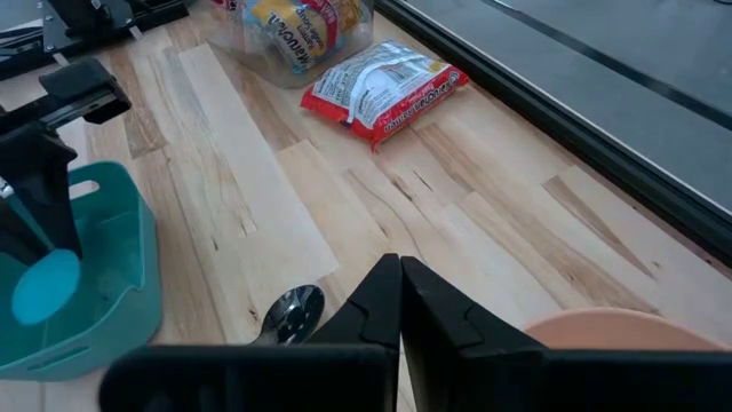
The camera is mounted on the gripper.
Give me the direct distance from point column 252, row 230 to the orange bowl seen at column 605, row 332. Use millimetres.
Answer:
258 millimetres
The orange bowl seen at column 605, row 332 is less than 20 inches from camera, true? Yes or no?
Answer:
yes
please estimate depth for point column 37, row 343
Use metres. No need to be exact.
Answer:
0.26 metres
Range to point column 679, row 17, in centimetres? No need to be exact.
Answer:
195 centimetres
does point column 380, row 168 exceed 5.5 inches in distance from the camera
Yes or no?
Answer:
yes
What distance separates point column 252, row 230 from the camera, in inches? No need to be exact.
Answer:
13 inches
